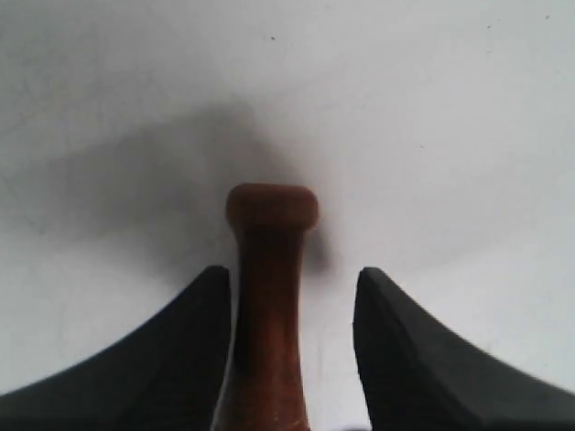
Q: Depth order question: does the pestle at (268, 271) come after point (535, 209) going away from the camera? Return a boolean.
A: False
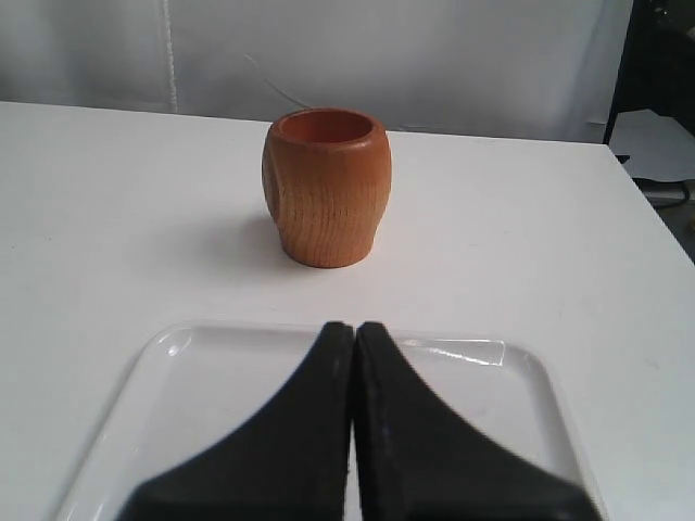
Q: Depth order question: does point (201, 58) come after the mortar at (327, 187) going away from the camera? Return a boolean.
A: True
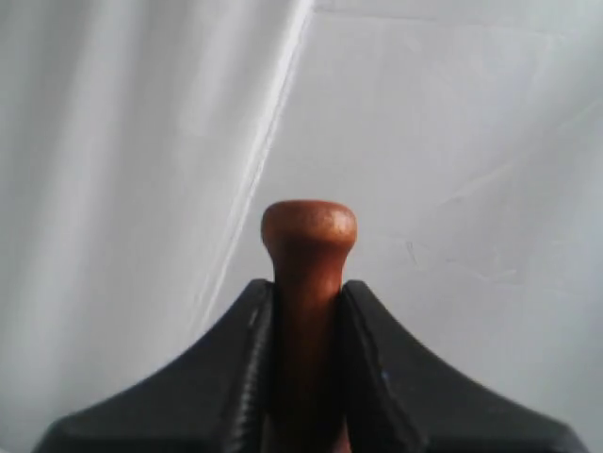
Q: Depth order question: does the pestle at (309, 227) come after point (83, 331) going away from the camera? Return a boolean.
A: False
